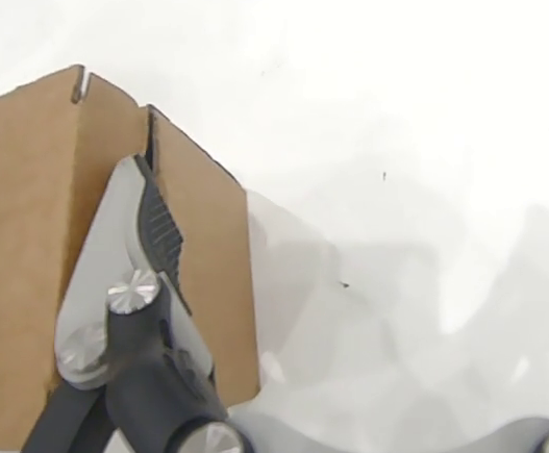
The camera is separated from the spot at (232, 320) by 7.1 inches.
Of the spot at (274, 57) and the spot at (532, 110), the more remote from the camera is the spot at (274, 57).
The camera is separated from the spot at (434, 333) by 7.6 inches.
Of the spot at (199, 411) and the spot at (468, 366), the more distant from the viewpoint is the spot at (468, 366).
